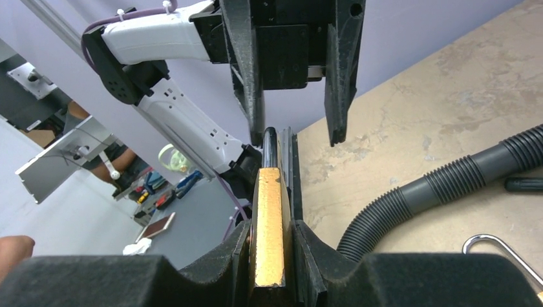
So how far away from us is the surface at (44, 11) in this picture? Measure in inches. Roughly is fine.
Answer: 26 inches
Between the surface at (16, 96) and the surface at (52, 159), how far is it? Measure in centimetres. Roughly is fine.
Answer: 27 centimetres
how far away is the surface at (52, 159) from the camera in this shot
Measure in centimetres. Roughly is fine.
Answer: 115 centimetres
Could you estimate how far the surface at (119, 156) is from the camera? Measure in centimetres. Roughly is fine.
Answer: 159 centimetres
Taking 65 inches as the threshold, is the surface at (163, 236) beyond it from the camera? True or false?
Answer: false
